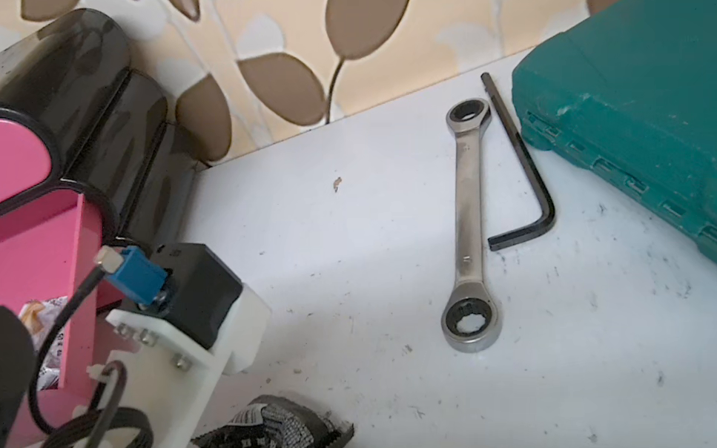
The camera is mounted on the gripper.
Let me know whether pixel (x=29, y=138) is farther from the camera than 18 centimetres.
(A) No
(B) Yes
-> (B) Yes
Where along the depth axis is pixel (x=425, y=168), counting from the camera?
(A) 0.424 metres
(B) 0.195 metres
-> (A) 0.424 metres
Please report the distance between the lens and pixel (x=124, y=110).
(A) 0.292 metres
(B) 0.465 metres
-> (B) 0.465 metres
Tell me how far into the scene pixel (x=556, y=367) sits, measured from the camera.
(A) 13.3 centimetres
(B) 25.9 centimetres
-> (B) 25.9 centimetres
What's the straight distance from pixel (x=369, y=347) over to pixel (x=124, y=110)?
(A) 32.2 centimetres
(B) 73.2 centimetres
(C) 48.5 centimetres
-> (A) 32.2 centimetres
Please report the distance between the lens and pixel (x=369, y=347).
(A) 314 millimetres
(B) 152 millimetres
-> (A) 314 millimetres
